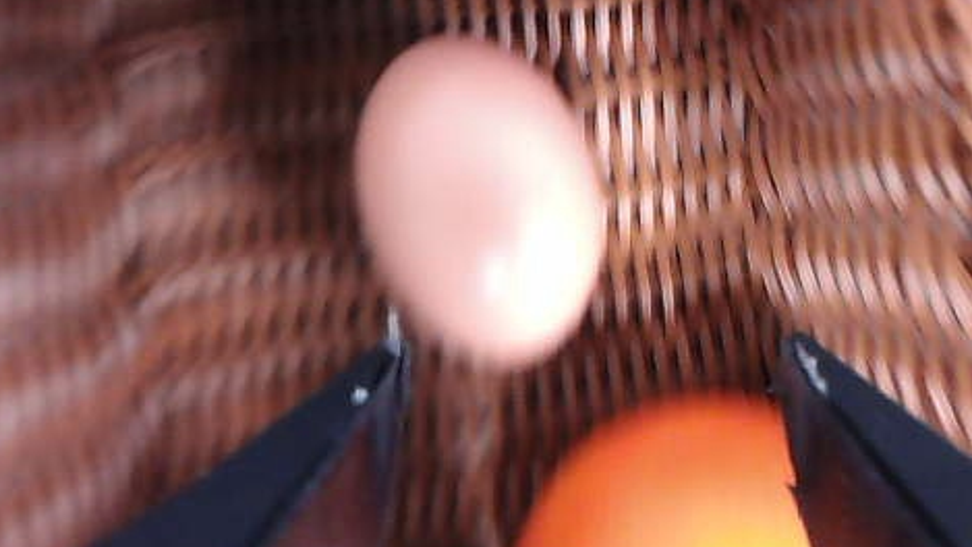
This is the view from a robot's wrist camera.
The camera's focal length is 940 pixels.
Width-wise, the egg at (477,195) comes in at four centimetres.
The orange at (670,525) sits fifteen centimetres from the camera.
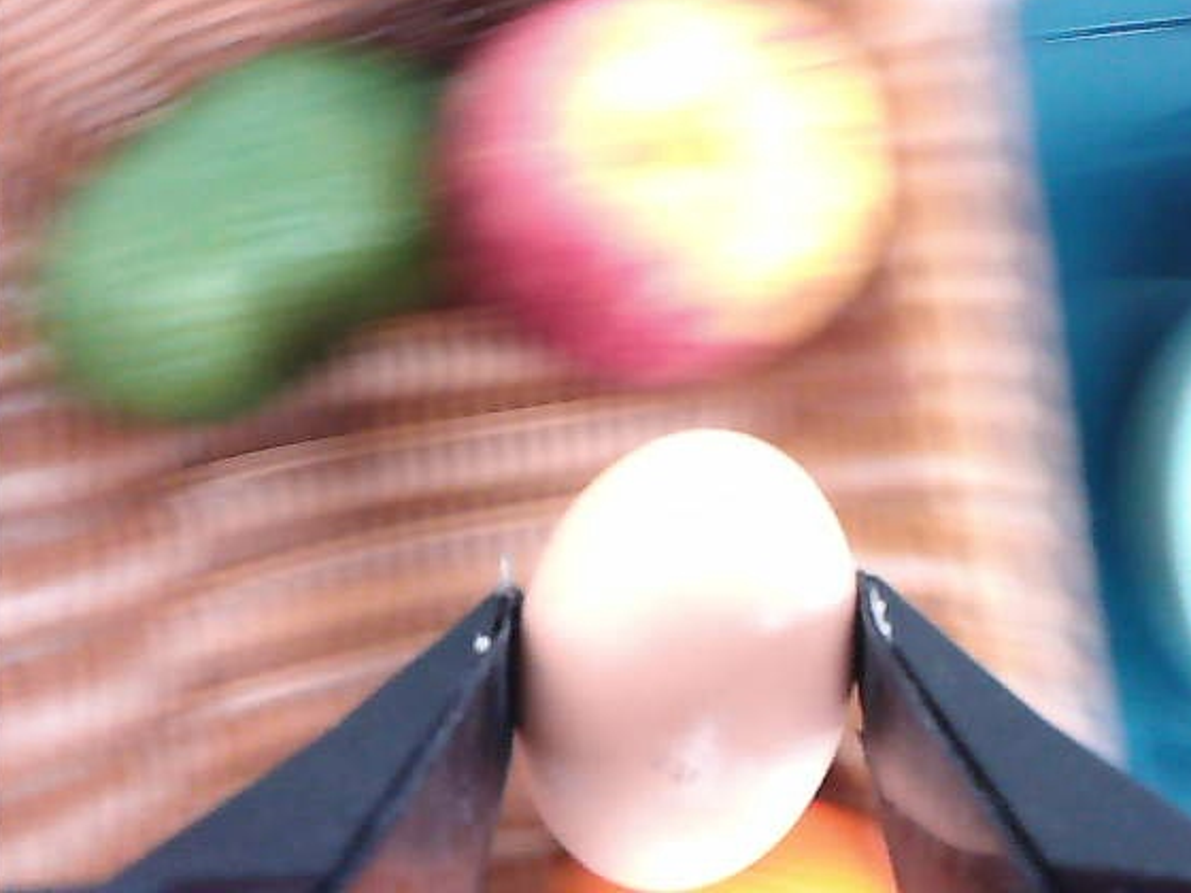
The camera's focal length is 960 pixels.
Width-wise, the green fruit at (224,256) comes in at five centimetres.
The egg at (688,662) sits ten centimetres from the camera.
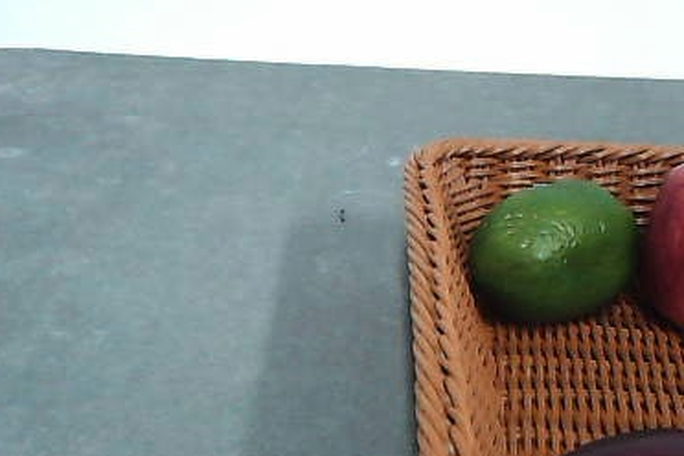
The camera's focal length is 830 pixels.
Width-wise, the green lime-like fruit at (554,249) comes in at seven centimetres.
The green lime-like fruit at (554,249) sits thirty-three centimetres from the camera.
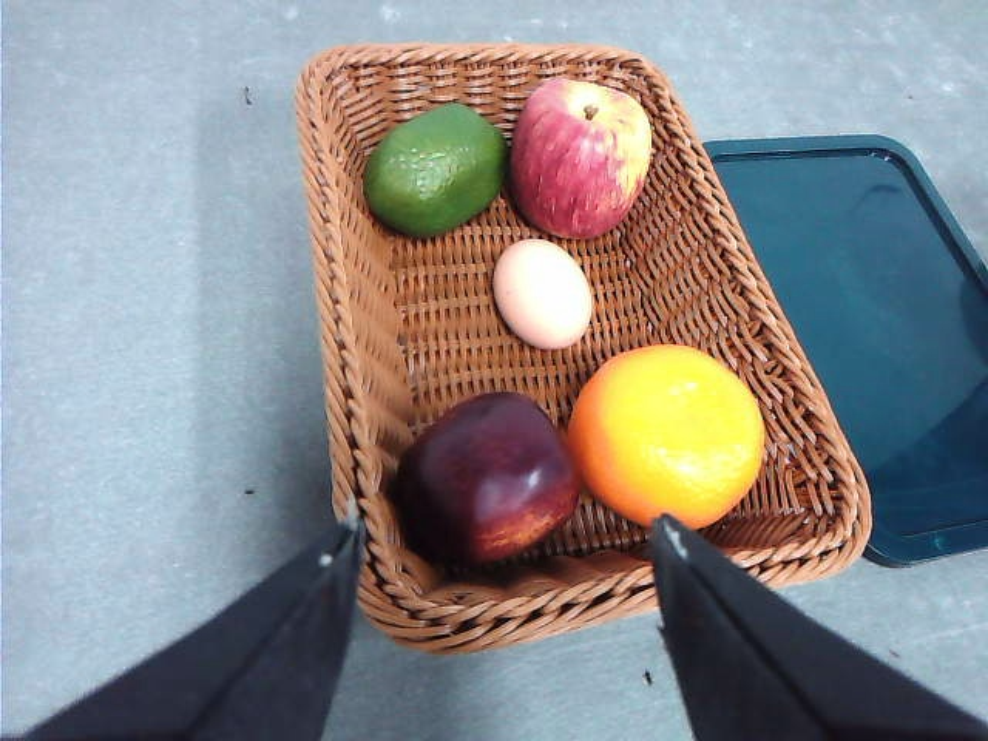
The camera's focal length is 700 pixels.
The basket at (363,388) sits twenty-six centimetres from the camera.
